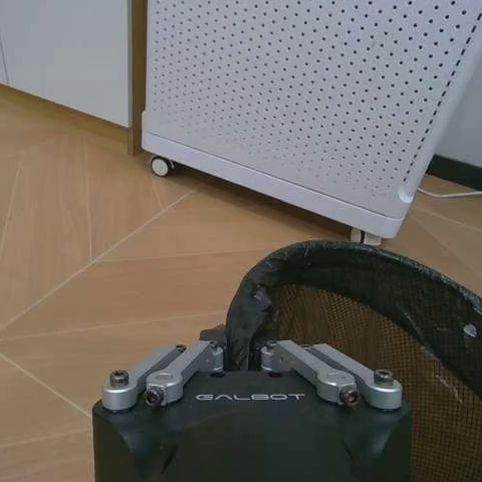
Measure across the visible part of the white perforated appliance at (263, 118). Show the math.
True size ≈ 55.8 cm
Opposite edges: (144, 118), (448, 118)
Apparent size = 448 − 144 = 304 px
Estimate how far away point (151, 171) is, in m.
0.916
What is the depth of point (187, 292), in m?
0.620
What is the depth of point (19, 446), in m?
0.411
